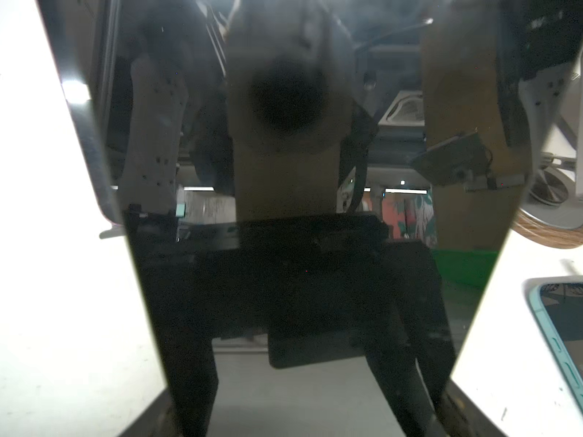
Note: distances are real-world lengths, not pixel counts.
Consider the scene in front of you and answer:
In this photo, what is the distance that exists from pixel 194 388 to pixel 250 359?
0.065 ft

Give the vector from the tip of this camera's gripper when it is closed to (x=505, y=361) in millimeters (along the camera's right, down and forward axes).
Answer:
(118, 30, 40)

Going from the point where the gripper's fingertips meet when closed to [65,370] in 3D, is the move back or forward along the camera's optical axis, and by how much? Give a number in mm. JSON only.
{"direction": "forward", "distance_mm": 36}

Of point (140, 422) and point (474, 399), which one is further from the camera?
point (474, 399)

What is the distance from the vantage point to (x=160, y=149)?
1.53 inches

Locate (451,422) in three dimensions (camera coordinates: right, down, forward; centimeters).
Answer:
(4.2, 5.0, 6.3)

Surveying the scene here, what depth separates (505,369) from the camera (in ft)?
0.44

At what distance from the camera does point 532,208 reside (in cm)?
18.2

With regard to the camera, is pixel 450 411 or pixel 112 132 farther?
pixel 450 411

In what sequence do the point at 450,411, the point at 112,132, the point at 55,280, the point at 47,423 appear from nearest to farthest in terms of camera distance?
the point at 112,132 < the point at 450,411 < the point at 47,423 < the point at 55,280

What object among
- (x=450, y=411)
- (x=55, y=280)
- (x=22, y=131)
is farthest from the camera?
(x=22, y=131)

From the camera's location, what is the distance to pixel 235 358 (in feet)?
0.20

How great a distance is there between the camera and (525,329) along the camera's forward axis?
14.5 cm

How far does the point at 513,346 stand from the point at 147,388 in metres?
0.21

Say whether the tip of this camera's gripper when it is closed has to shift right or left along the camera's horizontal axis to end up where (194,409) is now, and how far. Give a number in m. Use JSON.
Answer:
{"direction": "left", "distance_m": 0.034}

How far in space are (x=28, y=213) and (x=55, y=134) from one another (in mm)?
75

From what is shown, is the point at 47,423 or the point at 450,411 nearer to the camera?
the point at 450,411

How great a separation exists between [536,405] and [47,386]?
251mm

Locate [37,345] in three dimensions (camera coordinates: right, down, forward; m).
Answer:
(-0.130, 0.061, 0.137)

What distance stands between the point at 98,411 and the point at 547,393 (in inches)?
9.19

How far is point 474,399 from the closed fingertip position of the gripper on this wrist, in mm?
106

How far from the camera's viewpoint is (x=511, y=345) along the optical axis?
0.14 metres

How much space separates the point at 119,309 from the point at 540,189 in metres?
0.31

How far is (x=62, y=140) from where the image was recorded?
0.21 m

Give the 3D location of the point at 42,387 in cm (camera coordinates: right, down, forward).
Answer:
(-11.9, 7.6, 12.8)

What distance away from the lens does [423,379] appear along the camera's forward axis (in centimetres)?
6.4

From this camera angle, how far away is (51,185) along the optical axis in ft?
0.62
